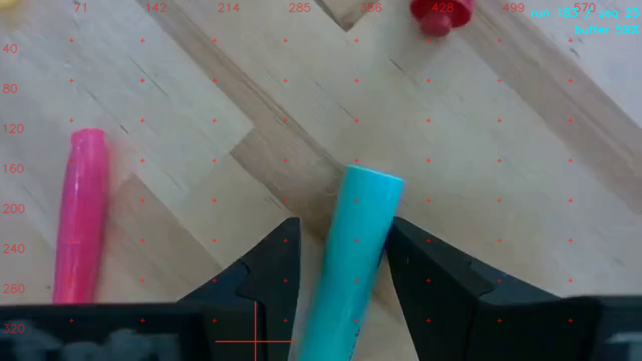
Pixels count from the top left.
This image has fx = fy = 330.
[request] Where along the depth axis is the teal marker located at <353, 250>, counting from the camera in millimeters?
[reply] approximately 98 mm
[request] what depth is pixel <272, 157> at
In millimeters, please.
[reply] approximately 117 mm
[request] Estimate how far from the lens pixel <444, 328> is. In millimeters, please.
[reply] approximately 70 mm
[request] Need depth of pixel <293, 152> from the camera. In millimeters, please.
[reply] approximately 116 mm
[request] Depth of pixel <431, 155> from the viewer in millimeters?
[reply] approximately 112 mm
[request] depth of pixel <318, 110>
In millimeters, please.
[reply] approximately 115 mm
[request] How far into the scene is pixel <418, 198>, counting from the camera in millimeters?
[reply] approximately 114 mm
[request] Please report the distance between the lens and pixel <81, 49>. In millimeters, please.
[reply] approximately 120 mm
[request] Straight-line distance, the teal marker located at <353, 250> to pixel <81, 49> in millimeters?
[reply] approximately 123 mm
